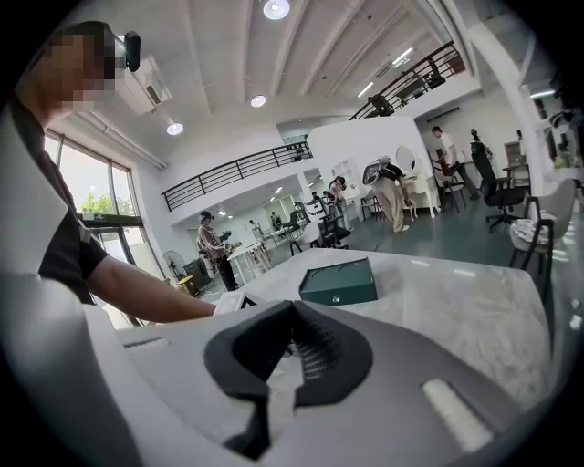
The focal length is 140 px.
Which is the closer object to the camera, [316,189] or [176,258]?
[176,258]

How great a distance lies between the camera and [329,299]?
423 mm

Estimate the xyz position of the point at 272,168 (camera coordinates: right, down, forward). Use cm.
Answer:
(-81.2, -252.5, 516.8)

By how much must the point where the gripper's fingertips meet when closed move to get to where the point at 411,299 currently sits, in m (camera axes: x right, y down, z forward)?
(0.356, 0.149, 0.199)

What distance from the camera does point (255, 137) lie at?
4.991m

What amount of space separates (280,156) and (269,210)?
3.758 metres

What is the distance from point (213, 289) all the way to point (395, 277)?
4088mm

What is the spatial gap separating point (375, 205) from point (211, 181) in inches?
225.16

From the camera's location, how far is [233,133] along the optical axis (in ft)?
15.403

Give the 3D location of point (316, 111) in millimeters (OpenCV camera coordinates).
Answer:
(1187, -6071, 5606)

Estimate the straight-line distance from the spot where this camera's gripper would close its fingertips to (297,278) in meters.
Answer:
0.654

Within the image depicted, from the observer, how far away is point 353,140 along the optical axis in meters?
3.443

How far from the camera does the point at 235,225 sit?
7917 millimetres

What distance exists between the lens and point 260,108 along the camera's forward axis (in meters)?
4.854

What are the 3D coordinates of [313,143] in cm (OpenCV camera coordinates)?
(86.6, -368.0, 514.9)

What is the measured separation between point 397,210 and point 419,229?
55.6 cm

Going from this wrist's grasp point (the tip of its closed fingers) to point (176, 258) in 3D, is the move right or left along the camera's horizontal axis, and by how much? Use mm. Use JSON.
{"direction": "left", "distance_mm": 3935}

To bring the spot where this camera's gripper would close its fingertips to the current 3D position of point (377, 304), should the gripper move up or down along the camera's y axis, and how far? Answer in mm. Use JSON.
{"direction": "down", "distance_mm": 173}

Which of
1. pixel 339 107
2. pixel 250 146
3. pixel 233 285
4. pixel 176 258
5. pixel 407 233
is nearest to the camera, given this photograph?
pixel 407 233

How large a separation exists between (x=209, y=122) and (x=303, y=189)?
16.309 feet

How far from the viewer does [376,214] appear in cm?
368.5

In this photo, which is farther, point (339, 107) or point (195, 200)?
point (339, 107)

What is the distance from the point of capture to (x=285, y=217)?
8877 mm

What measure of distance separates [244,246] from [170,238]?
3.660 meters

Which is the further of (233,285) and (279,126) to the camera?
(279,126)

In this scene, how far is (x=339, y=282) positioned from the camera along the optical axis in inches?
16.99

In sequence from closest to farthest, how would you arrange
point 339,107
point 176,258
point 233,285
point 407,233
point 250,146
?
point 407,233
point 233,285
point 176,258
point 250,146
point 339,107
